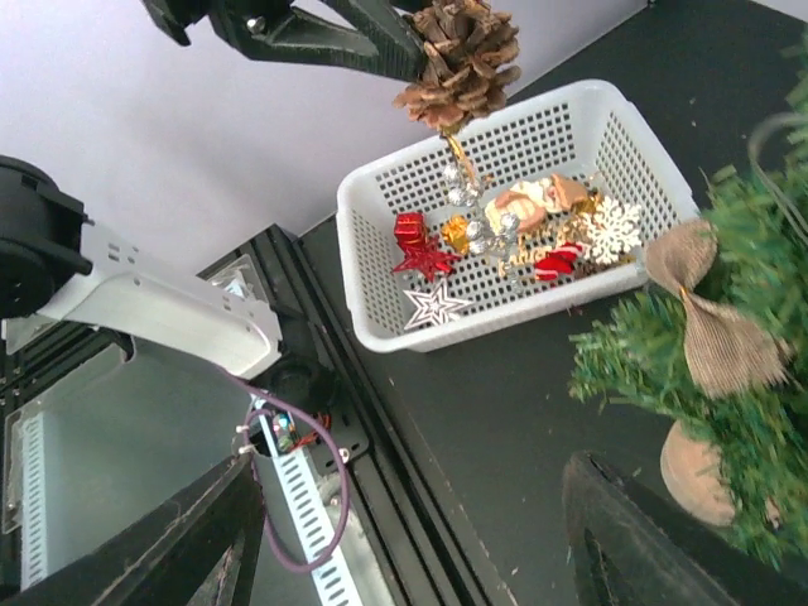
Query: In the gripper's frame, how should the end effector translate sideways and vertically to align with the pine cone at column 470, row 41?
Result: To line the gripper up with the pine cone at column 470, row 41 in its own frame, it should move 1.7 centimetres right and 7.9 centimetres up.
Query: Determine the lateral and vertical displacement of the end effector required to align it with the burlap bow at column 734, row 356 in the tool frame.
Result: In gripper coordinates, pointing the fingers straight at the burlap bow at column 734, row 356 calls for a shift of 14.1 centimetres right and 4.2 centimetres down.
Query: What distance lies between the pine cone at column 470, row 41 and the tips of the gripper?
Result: The fingertips are 13.0 centimetres from the pine cone at column 470, row 41.
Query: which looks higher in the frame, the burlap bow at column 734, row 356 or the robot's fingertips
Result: In the frame, the burlap bow at column 734, row 356 appears higher than the robot's fingertips.
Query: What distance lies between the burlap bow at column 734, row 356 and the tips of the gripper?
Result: The fingertips are 18.6 centimetres from the burlap bow at column 734, row 356.
